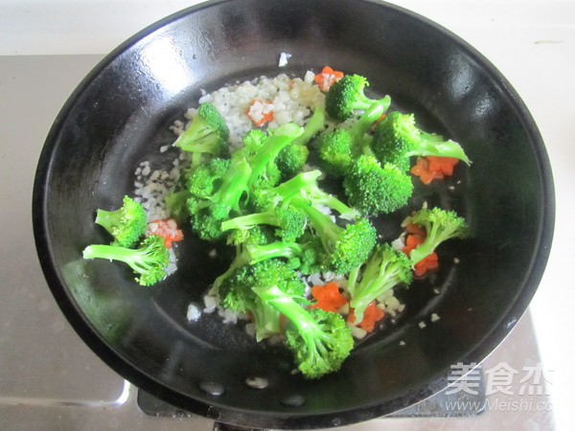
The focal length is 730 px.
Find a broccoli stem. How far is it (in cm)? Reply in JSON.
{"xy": [122, 256], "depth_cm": 44.1}
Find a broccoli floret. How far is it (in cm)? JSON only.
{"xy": [302, 191], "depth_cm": 44.3}
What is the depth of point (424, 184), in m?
0.489
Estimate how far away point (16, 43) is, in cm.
58.2
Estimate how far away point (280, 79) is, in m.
0.519
